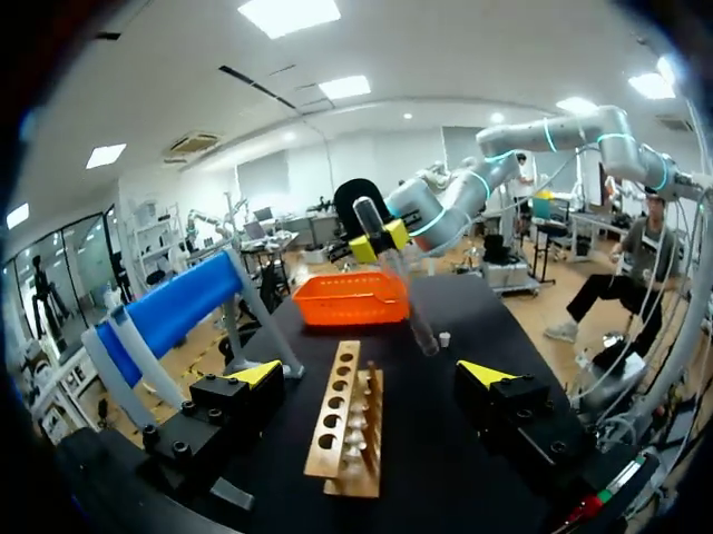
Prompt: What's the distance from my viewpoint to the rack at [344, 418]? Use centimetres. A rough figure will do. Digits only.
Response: 24

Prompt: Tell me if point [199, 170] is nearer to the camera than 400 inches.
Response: yes

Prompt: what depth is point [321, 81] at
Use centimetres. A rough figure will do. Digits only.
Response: 213

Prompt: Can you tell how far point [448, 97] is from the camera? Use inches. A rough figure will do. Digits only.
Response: 110

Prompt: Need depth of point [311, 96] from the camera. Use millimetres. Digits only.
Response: 2502

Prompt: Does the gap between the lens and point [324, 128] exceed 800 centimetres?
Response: no

